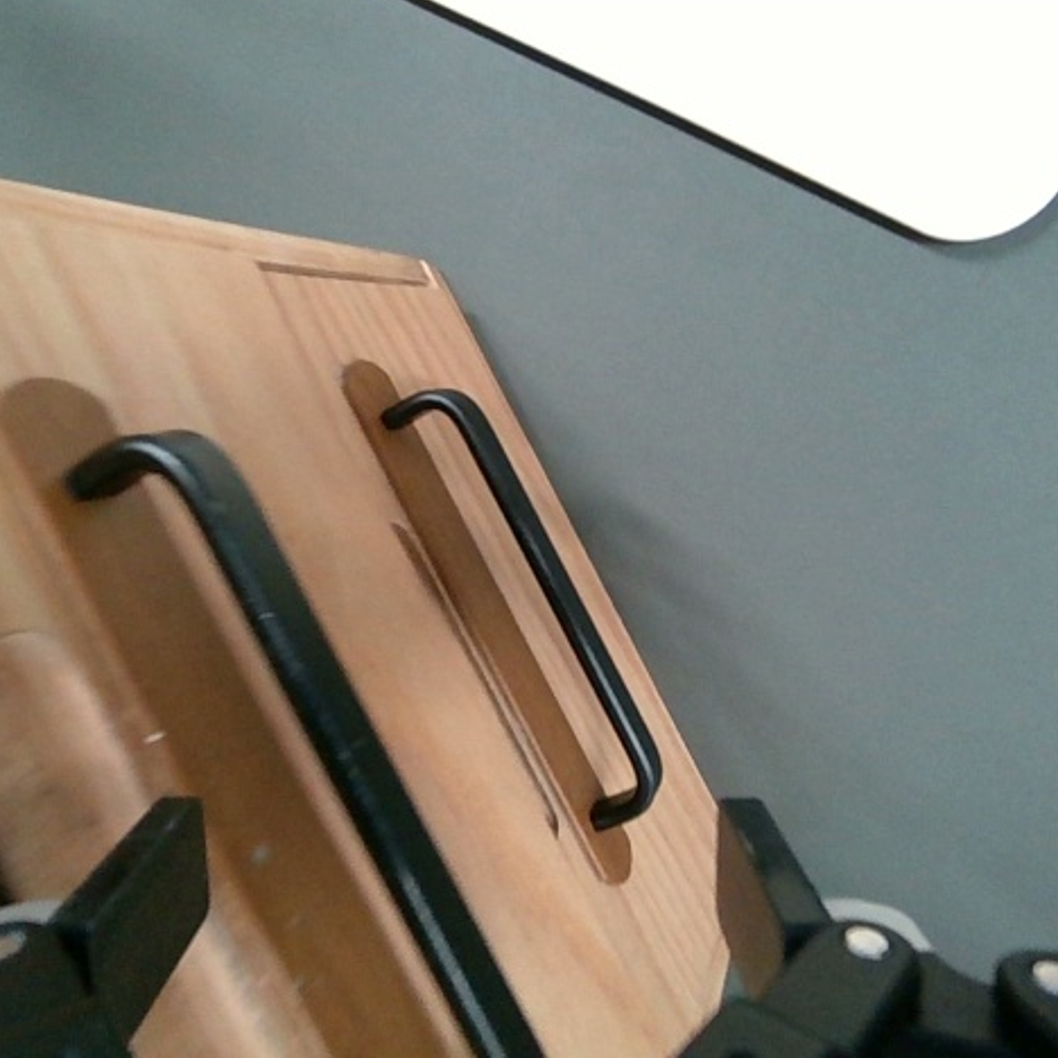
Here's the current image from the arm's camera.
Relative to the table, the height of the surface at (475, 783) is 0.201 m.
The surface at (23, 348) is 0.274 m above the table.
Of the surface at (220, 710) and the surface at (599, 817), the surface at (599, 817) is lower.
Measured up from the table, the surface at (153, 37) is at 0.000 m.
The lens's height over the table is 0.407 m.
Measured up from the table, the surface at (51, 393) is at 0.273 m.
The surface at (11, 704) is 0.311 m above the table.
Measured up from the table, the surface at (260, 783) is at 0.276 m.
